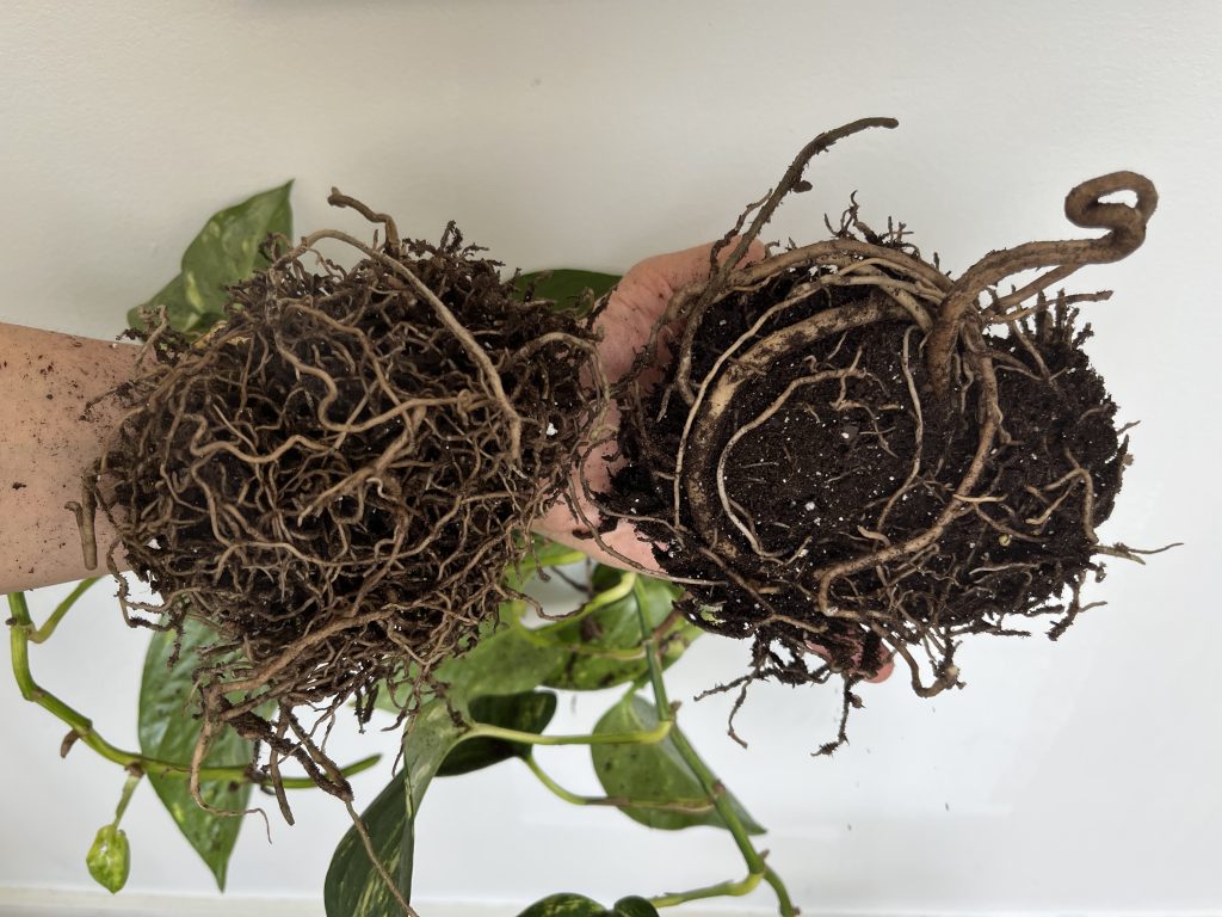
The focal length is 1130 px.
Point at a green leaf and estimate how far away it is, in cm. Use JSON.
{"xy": [180, 744], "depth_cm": 36.7}
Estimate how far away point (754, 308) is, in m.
0.279
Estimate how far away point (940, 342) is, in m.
0.268
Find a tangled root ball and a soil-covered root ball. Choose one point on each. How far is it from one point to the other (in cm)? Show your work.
Tangled root ball: pixel (345, 472), depth ≈ 25.5 cm
Soil-covered root ball: pixel (880, 443), depth ≈ 27.7 cm
Difference in the image plane ≈ 12.7 cm
Depth difference = 27.7 - 25.5 = 2.2 cm
Distance = sqrt(difference in the image plane^2 + depth difference^2) = sqrt(12.7^2 + 2.2^2) = 12.9 cm
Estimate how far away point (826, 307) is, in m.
0.274
